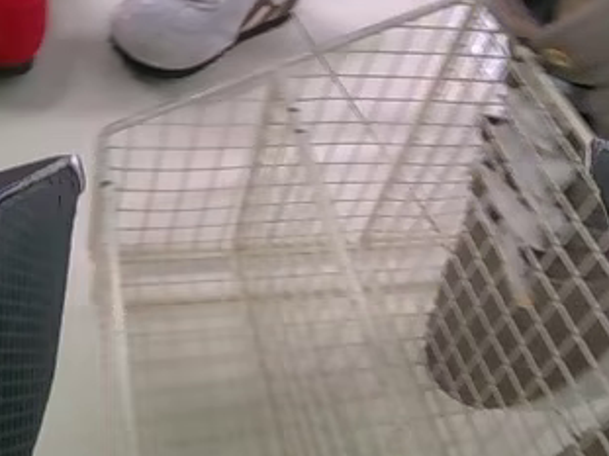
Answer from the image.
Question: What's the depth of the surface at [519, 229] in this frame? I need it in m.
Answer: I'd estimate 0.272 m.

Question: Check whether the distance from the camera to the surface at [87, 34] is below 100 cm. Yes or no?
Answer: yes

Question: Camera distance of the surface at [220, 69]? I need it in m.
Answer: Looks like 0.516 m.

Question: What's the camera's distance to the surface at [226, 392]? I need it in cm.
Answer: Roughly 35.8 cm from the viewpoint.

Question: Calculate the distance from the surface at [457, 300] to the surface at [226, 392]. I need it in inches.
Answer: About 4.5 in, straight-line.

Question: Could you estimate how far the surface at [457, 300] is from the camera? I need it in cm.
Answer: Depth: 32.1 cm.

